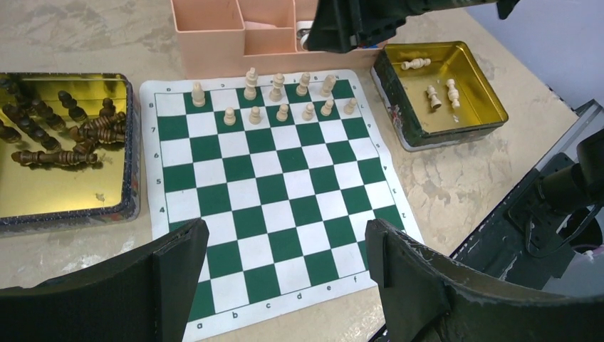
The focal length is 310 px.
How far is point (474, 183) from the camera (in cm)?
48.0
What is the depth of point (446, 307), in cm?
7.1
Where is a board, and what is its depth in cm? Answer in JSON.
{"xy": [265, 187], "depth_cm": 40.0}
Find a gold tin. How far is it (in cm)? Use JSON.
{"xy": [64, 189], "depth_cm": 34.6}
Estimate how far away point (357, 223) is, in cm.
40.8
